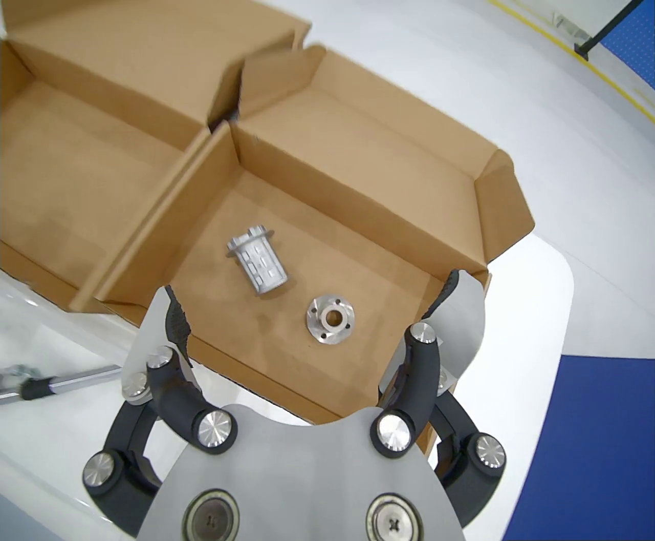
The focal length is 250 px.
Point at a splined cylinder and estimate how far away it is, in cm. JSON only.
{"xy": [259, 266], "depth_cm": 24.5}
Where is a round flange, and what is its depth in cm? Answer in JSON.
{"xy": [331, 319], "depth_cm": 27.8}
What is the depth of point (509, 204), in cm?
30.7
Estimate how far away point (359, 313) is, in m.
0.299
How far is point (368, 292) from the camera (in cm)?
30.8
